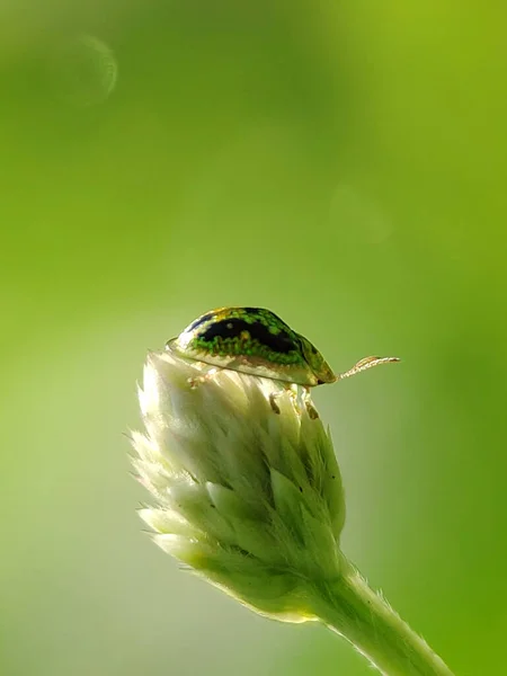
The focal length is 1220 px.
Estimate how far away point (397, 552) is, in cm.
5.6
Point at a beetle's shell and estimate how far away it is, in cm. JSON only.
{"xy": [252, 346], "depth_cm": 4.6}
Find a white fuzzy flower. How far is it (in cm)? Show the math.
Position in the image: (259, 505)
Endpoints: (144, 367), (401, 674)
Span in pixels = √((401 - 144)² + (674 - 367)²) = 400 px
Physical span ≈ 1.3 cm
Depth = focal length × physical span / span in pixels = 1220 × 1.3 / 400 = 4.0 cm
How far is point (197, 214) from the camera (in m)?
0.066
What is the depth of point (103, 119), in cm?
6.6
